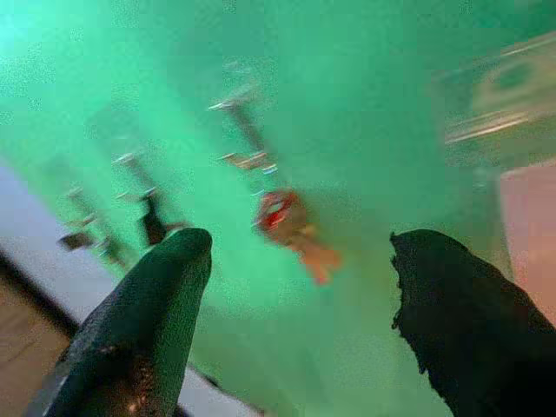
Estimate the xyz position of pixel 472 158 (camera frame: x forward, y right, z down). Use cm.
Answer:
(9.1, 5.0, -1.2)

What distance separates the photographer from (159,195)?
196 millimetres

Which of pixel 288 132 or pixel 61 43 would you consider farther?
pixel 61 43

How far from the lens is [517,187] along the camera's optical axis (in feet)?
0.285

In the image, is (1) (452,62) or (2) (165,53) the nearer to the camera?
(1) (452,62)

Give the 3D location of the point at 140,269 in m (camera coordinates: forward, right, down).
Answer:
(0.077, -0.030, 0.014)

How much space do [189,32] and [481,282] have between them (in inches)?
4.33

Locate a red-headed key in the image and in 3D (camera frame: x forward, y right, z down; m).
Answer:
(287, 219), at (0.140, 0.004, 0.006)

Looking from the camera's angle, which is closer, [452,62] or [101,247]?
[452,62]

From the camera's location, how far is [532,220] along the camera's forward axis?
0.090 m

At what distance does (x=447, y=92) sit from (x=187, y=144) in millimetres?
106

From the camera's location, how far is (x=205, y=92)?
0.420 feet

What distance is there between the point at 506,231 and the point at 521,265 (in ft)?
0.039

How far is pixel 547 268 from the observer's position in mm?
96

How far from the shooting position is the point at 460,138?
0.089 m

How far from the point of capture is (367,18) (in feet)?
0.279

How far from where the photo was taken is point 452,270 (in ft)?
0.254

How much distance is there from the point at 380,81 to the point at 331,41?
0.055ft
